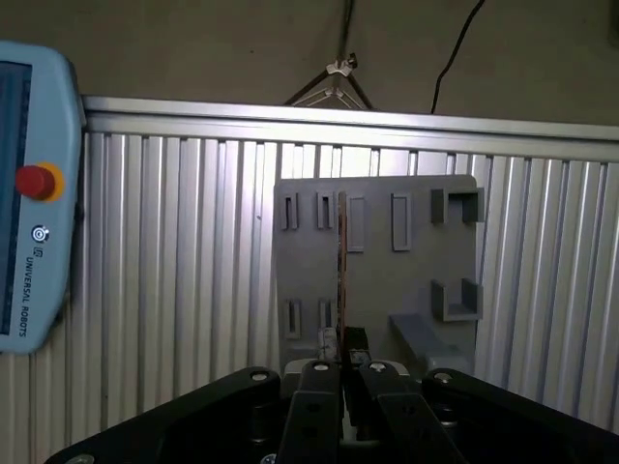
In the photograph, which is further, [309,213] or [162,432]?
[309,213]

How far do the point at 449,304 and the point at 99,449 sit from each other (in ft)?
1.210

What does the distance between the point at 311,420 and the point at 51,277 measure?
37.3 centimetres

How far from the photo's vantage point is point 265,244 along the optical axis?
0.402 meters

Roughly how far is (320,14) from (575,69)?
0.771 m

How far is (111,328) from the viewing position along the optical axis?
1.341ft

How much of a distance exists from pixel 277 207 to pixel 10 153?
0.256 meters

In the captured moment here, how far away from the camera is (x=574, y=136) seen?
391mm

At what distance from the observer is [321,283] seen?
1.302 feet

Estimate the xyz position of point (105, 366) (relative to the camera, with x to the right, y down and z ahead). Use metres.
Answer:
(-0.225, 0.144, 0.417)

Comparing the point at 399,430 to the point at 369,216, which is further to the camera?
the point at 369,216

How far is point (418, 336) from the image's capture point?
34.3cm

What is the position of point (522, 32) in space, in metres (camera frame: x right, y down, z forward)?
(0.629, -0.603, 1.117)

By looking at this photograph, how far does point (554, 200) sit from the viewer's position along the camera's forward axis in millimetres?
396

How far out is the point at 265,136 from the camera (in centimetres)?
39.2

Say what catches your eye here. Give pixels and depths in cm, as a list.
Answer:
- pale blue pendant (30, 194): 34.0 cm
- grey pegged tray (378, 279): 39.6 cm

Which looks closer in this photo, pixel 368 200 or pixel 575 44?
pixel 368 200

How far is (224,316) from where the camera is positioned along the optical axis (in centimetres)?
40.7
